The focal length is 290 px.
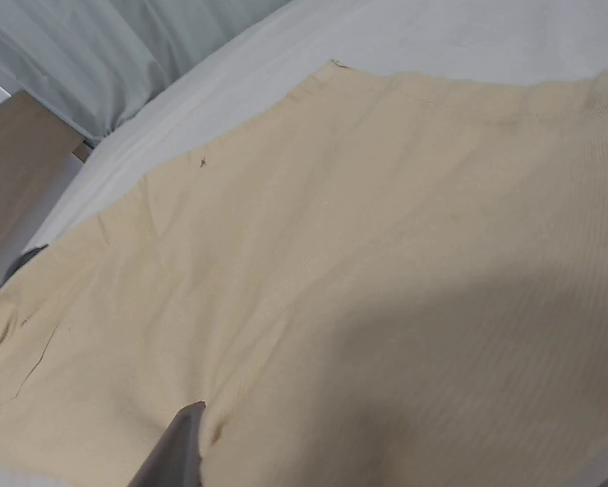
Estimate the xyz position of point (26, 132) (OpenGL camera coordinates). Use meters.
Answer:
(-1.072, 0.482, -0.776)

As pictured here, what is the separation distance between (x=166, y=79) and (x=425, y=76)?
1.116m

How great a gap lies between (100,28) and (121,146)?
610 mm

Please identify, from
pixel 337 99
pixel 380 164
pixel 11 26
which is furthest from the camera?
pixel 11 26

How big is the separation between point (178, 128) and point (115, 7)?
84.2 centimetres

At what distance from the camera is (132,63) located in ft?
2.880

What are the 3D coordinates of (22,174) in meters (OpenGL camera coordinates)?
(-1.012, 0.281, -0.730)

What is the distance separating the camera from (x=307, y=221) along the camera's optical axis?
0.506 ft

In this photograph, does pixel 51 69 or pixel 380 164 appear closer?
pixel 380 164

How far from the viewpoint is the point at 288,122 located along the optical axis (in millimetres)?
220

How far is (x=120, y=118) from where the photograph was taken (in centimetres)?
102.9

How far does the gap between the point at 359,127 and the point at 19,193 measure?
1.160 m

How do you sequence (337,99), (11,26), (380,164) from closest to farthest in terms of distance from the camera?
(380,164), (337,99), (11,26)

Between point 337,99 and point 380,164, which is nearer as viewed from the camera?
point 380,164

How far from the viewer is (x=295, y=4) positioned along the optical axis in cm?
69.8

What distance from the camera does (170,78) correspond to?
3.164 ft

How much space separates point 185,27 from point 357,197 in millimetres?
1106

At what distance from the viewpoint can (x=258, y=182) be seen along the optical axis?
0.193 meters

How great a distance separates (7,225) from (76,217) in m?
0.554

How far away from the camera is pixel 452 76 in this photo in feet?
0.542

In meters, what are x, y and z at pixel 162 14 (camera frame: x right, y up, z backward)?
(-0.437, 0.834, -0.798)

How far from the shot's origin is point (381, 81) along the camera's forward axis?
0.193 m

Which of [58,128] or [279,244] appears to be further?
[58,128]
